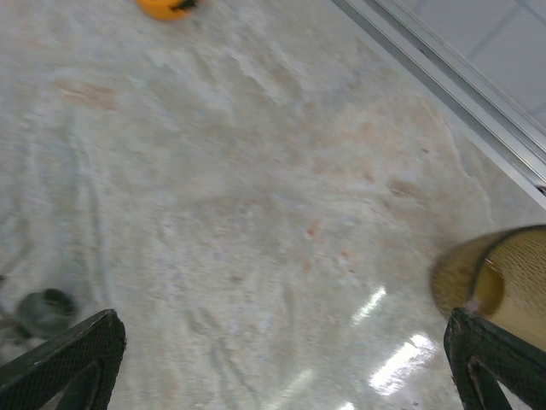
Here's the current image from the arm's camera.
If I'm looking through this camera, how far away is the point at (x=235, y=359), in mm? Reply in plain English. In camera coordinates, the point at (x=235, y=359) has a depth of 229mm.
From the point at (x=235, y=359), how far is the amber-brown tumbler seen at (x=503, y=278), in mm? Reply in plain English. Taking depth into account, the point at (x=235, y=359) and the amber-brown tumbler seen at (x=503, y=278) are 189mm apart.
how far away is the amber-brown tumbler seen at (x=503, y=278) from the camera in this shot
In mm, please. Reply in plain English. From the viewpoint of this photo, the amber-brown tumbler seen at (x=503, y=278) is 221mm away.
How far away from the viewer does the point at (x=200, y=82) sit, in mm? Reply in plain English. The point at (x=200, y=82) sits 255mm from the camera.
What's the depth to the point at (x=223, y=187), in mm? Reply in plain English. In this image, the depth of the point at (x=223, y=187) is roughly 244mm.
For this image, determine the depth of the point at (x=337, y=19). In mm, please. Reply in plain English. The point at (x=337, y=19) has a depth from the camera of 256mm.
